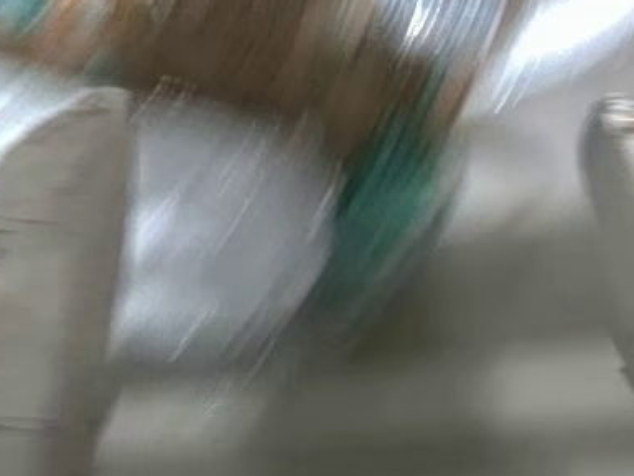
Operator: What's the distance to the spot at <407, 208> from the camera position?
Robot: Depth: 17.5 inches.
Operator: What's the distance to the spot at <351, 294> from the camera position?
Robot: Depth: 17.9 inches.
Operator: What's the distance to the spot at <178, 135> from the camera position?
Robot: Depth: 16.6 inches.
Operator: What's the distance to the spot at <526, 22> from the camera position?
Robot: Depth: 17.4 inches.
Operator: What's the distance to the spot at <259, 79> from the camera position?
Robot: Depth: 17.1 inches.
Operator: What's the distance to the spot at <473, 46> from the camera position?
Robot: Depth: 16.8 inches.
